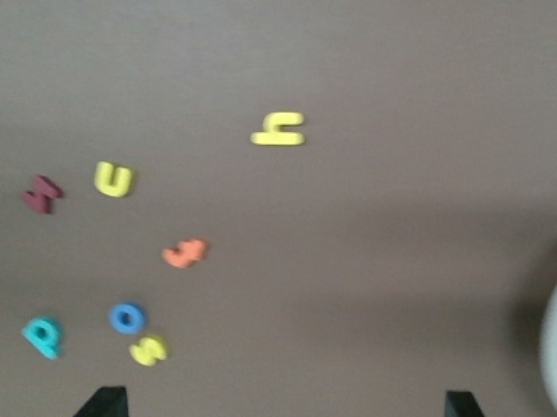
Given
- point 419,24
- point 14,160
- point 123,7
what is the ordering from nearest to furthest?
point 419,24 < point 123,7 < point 14,160

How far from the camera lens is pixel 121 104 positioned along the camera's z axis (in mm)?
415

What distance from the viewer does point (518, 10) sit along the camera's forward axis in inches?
13.92

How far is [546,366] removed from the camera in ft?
1.217

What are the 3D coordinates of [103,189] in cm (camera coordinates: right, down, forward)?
(-13.2, -1.4, 42.2)

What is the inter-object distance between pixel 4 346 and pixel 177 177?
0.214 meters

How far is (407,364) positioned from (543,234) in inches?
5.66

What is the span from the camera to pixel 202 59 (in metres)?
0.398

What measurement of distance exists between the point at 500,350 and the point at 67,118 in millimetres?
376

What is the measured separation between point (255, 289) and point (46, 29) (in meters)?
0.250

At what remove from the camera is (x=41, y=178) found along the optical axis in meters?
0.430

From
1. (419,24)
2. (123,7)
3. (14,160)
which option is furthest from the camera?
(14,160)

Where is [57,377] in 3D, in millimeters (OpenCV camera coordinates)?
(-184, 142, 468)

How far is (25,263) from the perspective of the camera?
0.454 m

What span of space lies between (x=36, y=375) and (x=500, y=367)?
1.248 ft

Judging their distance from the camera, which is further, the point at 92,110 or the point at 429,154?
the point at 92,110

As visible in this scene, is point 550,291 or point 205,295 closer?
point 550,291

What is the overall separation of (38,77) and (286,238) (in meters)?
0.224

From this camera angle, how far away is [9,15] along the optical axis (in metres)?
0.418

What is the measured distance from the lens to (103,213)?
434 mm

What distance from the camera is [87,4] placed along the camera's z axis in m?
0.406

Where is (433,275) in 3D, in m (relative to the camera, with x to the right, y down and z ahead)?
(0.117, 0.051, 0.397)

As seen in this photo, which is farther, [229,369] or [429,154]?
[229,369]
